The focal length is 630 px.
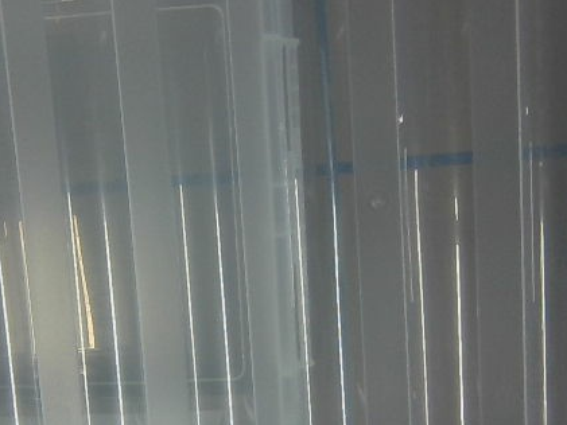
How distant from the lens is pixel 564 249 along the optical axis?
0.52 meters

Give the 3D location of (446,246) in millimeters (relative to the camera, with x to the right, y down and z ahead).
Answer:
(133, 28, 519)

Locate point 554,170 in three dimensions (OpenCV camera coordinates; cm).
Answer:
(21.6, -3.4, 51.2)

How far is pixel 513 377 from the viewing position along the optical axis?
528mm

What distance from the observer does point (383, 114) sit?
0.51 m

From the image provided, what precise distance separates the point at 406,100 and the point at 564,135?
0.423ft

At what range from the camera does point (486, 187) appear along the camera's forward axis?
20.24 inches

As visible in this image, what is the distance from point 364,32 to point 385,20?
19mm

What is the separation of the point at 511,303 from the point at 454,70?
195mm

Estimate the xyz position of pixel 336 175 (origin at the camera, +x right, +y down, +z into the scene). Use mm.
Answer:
(43, -30, 514)

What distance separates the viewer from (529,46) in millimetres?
504

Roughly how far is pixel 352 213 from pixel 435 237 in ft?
0.23

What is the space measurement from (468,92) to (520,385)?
0.812ft

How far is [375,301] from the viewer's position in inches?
20.61

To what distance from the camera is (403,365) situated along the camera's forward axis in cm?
52.8

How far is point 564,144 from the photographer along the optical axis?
51.0 centimetres

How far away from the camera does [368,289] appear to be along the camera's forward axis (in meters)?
0.52

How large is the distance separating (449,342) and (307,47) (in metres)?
0.27
